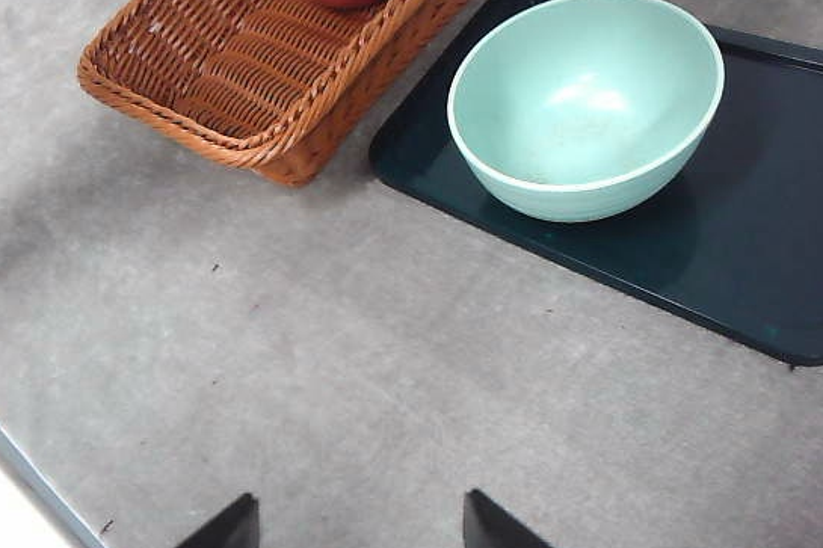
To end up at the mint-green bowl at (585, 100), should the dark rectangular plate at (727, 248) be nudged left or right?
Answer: left
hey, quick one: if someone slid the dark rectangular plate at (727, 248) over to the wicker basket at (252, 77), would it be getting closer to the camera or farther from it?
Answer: farther
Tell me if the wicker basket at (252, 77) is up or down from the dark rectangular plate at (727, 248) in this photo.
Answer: up
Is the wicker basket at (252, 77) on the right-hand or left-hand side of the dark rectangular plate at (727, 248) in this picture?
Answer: left
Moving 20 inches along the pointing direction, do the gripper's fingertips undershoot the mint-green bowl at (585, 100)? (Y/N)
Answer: N
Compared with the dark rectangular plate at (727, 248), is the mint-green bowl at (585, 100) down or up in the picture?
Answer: up
